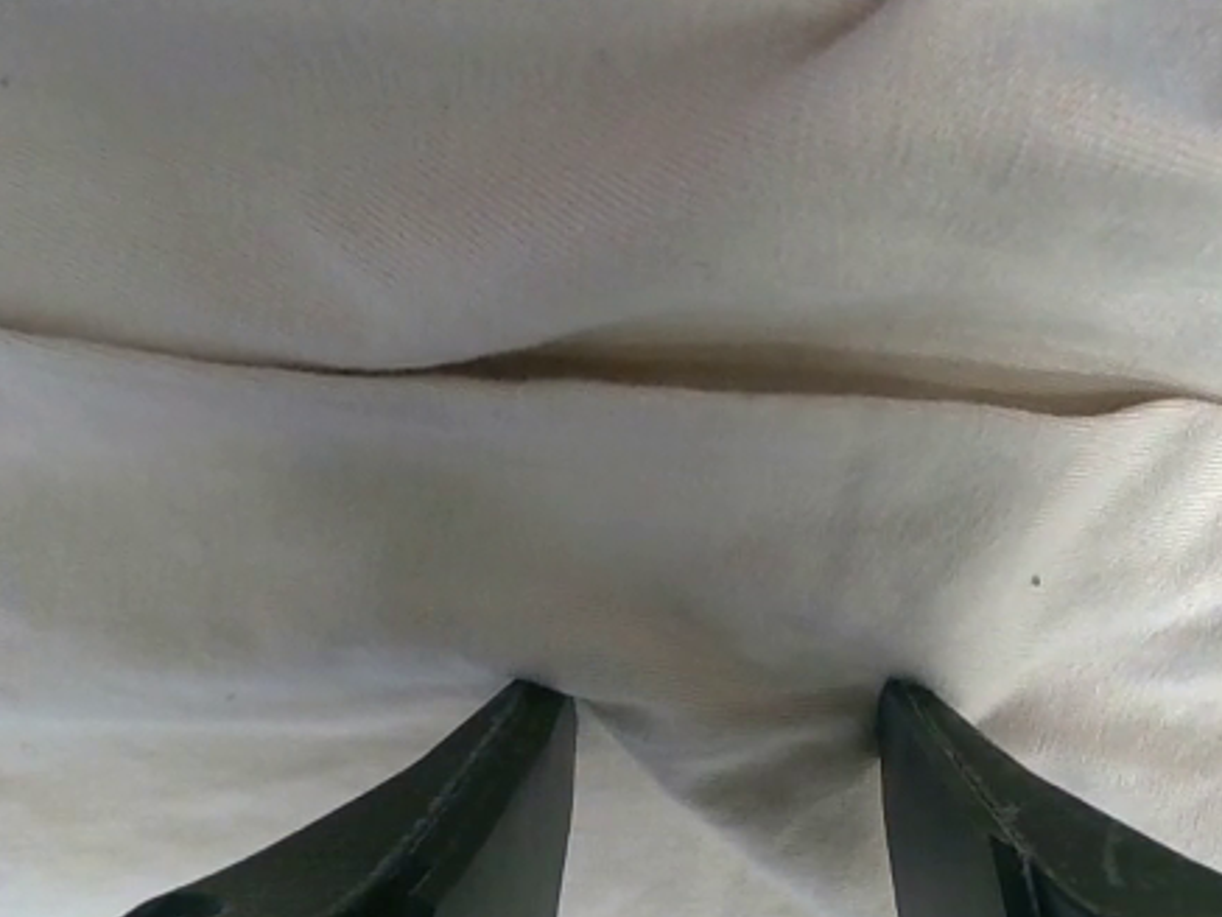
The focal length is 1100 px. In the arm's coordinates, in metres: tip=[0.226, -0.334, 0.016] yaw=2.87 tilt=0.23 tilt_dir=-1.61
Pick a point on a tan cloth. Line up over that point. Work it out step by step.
Tan cloth: at (1072, 308)
Going straight down, the gripper lands at: (724, 702)
Error right in the picture ≈ 0.037 m
Error up in the picture ≈ 0.058 m
Picture right, in the arm's axes = (cos(yaw), sin(yaw)) = (cos(2.87), sin(2.87)) = (-0.963, 0.268)
Picture up, in the arm's axes = (-sin(yaw), cos(yaw)) = (-0.268, -0.963)
Move = error right × picture right + error up × picture up = 0.037 × (-0.963, 0.268) + 0.058 × (-0.268, -0.963) = (-0.051, -0.046) m
Target = tip + move = (0.226, -0.334) + (-0.051, -0.046) = (0.175, -0.380) m
Distance to move = √((-0.051)² + (-0.046)²) = 0.069 m
Already lined up (within 0.02 m)? 0.069 ≥ 0.02, so no
